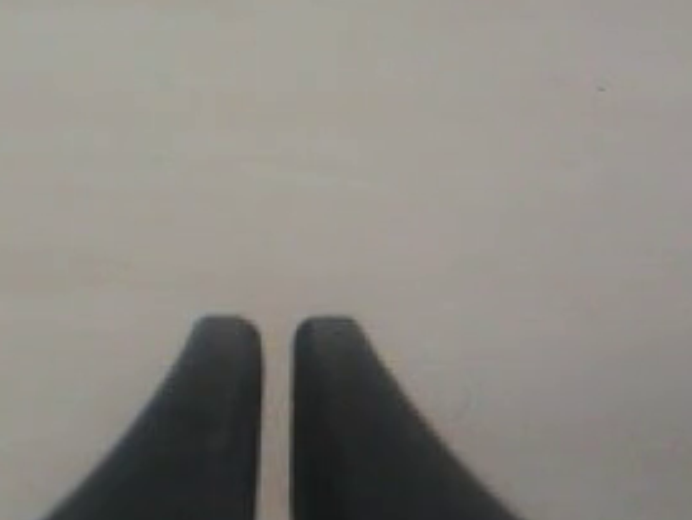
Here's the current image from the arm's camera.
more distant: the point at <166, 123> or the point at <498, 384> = The point at <166, 123>
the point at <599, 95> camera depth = 534 mm
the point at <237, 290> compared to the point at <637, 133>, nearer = The point at <237, 290>
